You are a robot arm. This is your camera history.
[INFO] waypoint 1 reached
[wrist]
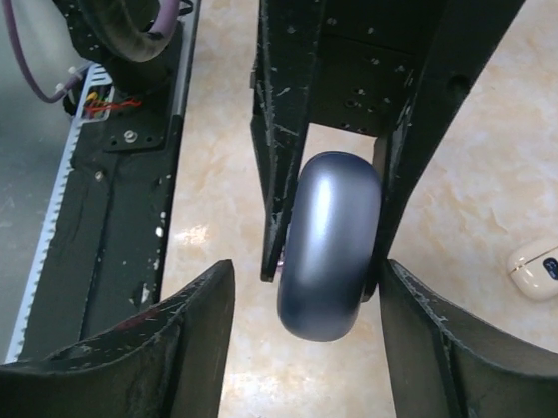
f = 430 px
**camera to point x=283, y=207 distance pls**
Around 14.6 cm.

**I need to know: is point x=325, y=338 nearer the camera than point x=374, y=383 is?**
Yes.

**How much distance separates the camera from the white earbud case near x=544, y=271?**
Around 32.2 cm.

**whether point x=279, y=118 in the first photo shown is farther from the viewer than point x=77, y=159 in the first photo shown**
No.

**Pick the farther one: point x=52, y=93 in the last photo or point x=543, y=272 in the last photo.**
Point x=52, y=93 in the last photo.

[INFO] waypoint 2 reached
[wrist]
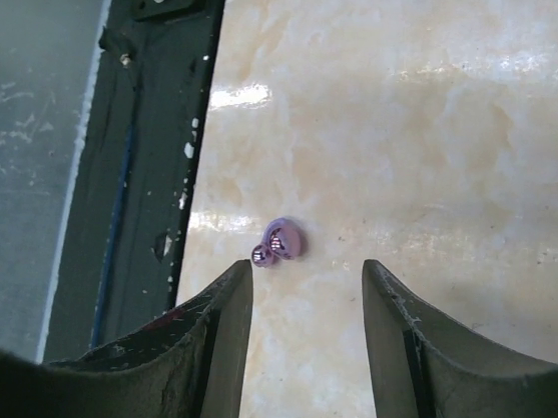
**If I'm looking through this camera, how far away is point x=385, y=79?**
Around 21.7 cm.

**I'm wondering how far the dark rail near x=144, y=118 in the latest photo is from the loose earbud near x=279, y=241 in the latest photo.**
Around 15.5 cm.

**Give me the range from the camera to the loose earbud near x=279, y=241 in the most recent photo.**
Around 22.5 cm.

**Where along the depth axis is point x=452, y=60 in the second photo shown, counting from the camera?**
Around 19.8 cm.

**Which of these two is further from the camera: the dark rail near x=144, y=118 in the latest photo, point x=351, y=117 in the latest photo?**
The dark rail near x=144, y=118 in the latest photo.

